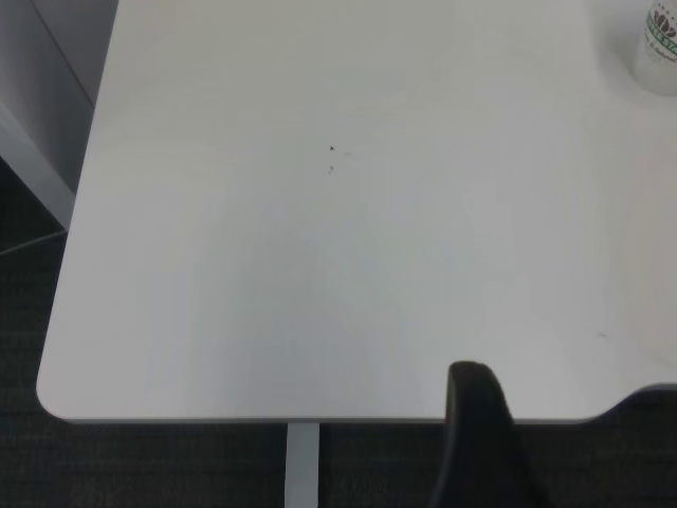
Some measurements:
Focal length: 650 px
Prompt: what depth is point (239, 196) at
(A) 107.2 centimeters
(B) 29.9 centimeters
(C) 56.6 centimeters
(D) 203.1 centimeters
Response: (C) 56.6 centimeters

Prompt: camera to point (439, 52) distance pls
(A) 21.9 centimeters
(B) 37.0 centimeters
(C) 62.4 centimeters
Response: (C) 62.4 centimeters

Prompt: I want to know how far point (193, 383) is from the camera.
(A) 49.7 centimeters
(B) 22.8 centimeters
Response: (A) 49.7 centimeters

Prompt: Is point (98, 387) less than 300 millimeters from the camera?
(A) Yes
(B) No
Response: (B) No

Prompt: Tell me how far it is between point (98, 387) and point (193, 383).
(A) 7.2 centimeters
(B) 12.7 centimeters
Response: (A) 7.2 centimeters

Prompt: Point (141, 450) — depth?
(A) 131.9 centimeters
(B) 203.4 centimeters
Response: (A) 131.9 centimeters

